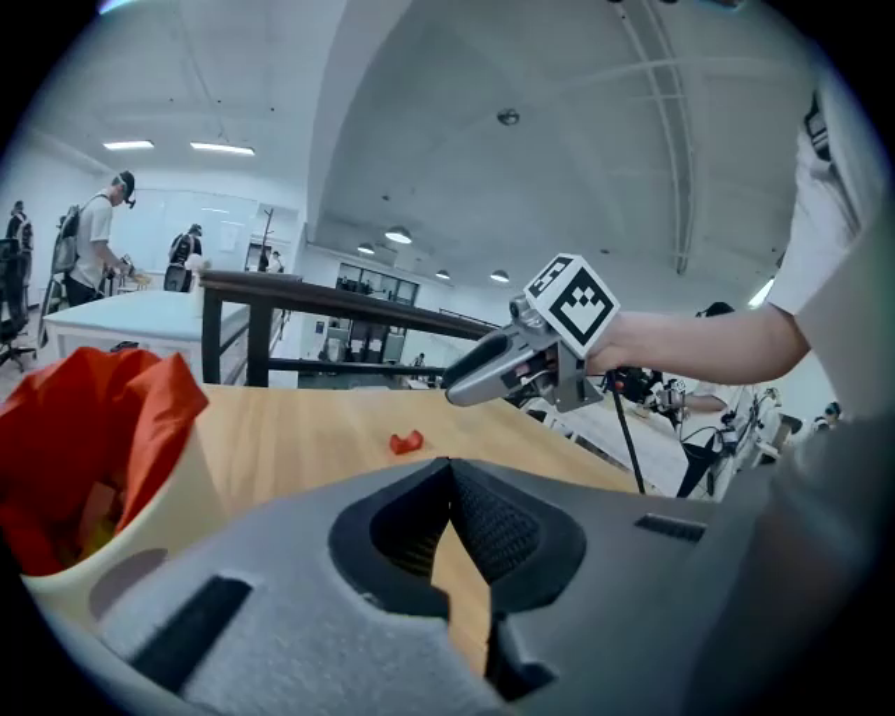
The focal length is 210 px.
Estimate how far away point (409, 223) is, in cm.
466.8
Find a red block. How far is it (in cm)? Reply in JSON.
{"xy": [406, 441], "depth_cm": 40.1}
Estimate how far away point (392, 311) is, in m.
0.666
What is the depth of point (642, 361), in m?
0.172
